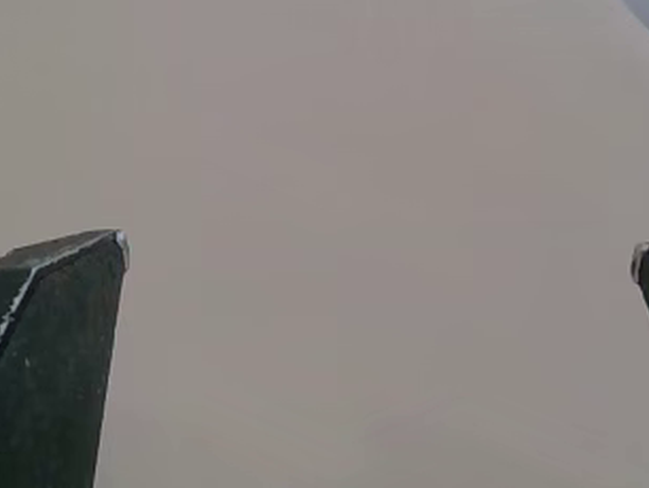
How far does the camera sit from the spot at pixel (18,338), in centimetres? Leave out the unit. 6.9
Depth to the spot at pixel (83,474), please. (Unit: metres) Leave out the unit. 0.084
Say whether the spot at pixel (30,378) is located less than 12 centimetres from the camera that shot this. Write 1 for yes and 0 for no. 1
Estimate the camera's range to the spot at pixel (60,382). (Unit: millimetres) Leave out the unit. 77
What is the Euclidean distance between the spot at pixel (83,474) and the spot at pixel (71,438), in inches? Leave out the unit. 0.2
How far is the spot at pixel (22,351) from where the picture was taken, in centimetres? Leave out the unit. 6.9
